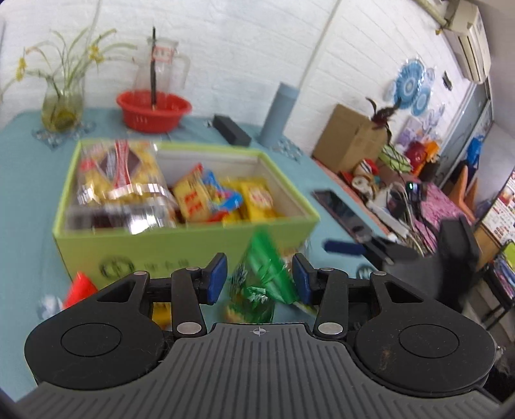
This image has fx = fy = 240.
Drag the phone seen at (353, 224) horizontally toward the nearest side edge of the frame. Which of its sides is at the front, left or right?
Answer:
Right.
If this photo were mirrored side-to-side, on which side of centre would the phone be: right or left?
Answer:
Left.
